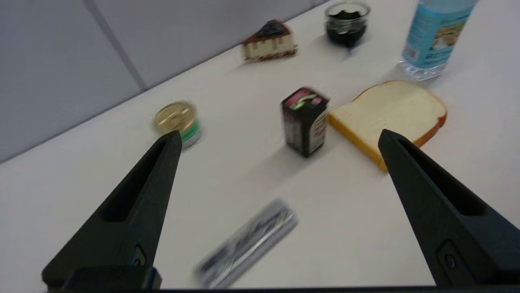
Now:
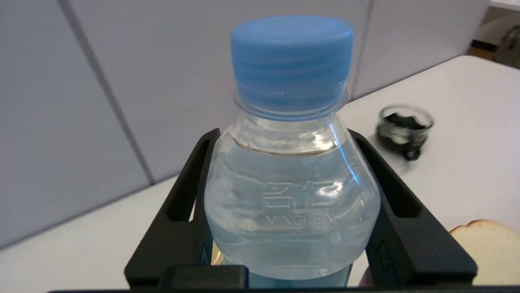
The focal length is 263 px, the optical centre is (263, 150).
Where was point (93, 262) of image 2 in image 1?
[106, 143]
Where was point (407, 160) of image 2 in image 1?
[349, 49]
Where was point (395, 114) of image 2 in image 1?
[342, 11]
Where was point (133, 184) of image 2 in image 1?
[127, 90]
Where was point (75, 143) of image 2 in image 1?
[73, 52]
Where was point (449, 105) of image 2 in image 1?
[401, 0]
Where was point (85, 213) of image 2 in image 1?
[95, 115]
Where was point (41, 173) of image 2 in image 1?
[54, 79]
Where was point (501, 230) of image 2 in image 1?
[404, 85]
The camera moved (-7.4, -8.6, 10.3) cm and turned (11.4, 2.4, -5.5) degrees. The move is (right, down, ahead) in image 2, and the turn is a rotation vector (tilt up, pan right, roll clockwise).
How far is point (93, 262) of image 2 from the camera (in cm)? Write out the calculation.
In image 1: (106, 143)
Lens distortion: small
Without the rotation = (106, 143) rotated by (-11.4, -2.4, 5.5) degrees = (88, 180)
Parallax in y = 180 - 262 = -82 px
Pixels from centre = 180 - 150 = 30 px
Depth = (focal length × move down - pixels from centre × move ahead) / parallax = (263 × (-8.6) - 30 × 10.3) / (-82) = (-2261.8 - 309) / (-82) = -2570.8 / (-82) = 31.4 cm
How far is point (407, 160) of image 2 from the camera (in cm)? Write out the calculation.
In image 1: (349, 49)
Lens distortion: small
Without the rotation = (349, 49) rotated by (-11.4, -2.4, 5.5) degrees = (339, 114)
Parallax in x = 339 - 407 = -68 px
Pixels from centre = 339 - 263 = 76 px
Depth = (focal length × move right - pixels from centre × move ahead) / parallax = (263 × (-7.4) - 76 × 10.3) / (-68) = (-1946.2 - 782.8) / (-68) = -2729 / (-68) = 40.1 cm
